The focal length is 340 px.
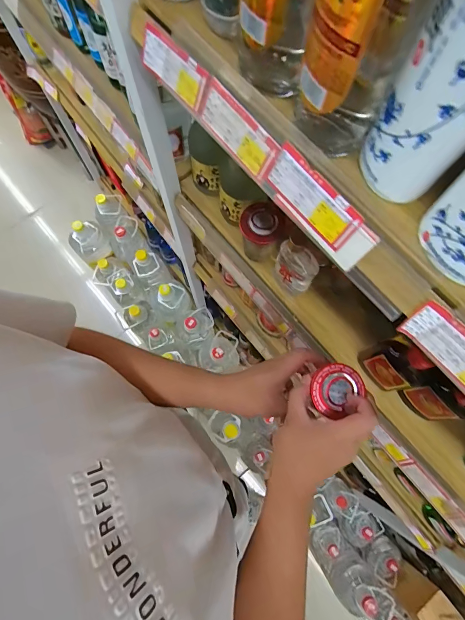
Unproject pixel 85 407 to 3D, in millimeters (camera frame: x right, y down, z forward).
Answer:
(-114, 76, 258)

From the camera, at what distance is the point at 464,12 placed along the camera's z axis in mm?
162

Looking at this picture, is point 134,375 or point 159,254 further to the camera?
point 159,254

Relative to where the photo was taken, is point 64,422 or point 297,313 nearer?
point 64,422

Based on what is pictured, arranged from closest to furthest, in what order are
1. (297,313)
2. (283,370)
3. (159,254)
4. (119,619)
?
(119,619) → (283,370) → (297,313) → (159,254)

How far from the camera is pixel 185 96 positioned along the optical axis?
1.088 feet

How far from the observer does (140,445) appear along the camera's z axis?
0.296 m

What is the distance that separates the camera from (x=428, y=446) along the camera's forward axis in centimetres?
50.5

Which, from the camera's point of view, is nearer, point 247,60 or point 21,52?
point 247,60

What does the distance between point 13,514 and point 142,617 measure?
0.310 ft

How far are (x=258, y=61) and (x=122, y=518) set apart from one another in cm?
38.7

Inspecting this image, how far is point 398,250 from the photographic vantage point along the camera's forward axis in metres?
0.263

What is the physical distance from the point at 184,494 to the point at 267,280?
1.208 ft

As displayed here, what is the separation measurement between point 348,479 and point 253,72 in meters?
1.329

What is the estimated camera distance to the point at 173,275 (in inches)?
57.46

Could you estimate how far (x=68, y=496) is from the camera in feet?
0.637

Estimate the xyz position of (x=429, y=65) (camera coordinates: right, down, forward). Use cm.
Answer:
(10.7, -13.3, 18.7)

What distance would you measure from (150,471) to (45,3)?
0.886 meters

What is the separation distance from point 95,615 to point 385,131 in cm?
33.8

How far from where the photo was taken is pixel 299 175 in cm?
28.5

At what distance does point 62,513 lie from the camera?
7.33 inches

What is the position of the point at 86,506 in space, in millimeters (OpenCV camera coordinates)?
(-89, 120, 200)

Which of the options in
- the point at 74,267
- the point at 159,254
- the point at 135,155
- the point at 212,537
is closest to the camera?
the point at 212,537
